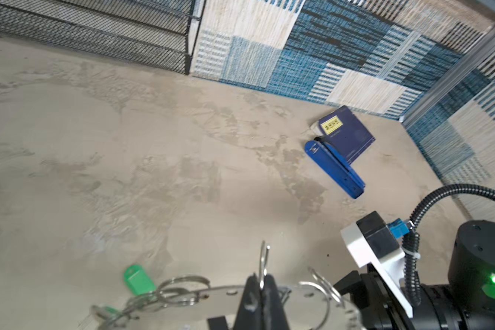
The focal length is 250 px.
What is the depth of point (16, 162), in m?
0.335
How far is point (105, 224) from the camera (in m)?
0.332
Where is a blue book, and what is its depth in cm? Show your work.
Pixel: (346, 134)
Edge pixels: (328, 115), (361, 153)
Apparent size = sqrt((361 - 328)^2 + (153 - 115)^2) = 50 px
Real size ≈ 12.9 cm
Depth = focal length * real size / apparent size = 250 * 12.9 / 50 = 64.5 cm
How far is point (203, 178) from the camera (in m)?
0.433
